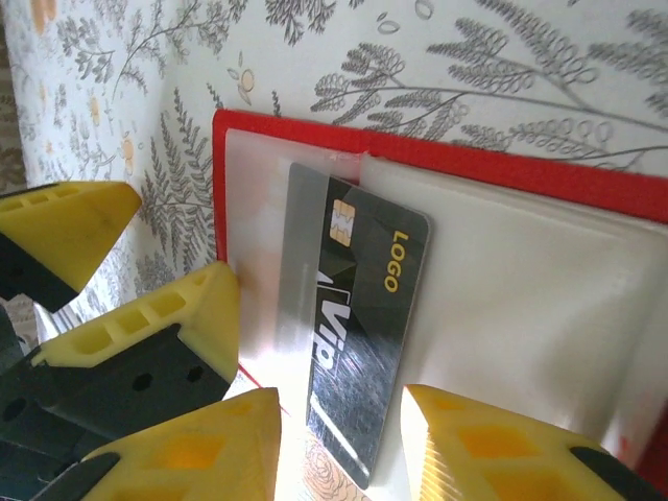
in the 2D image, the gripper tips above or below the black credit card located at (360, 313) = below
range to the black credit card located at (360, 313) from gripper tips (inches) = 1.1
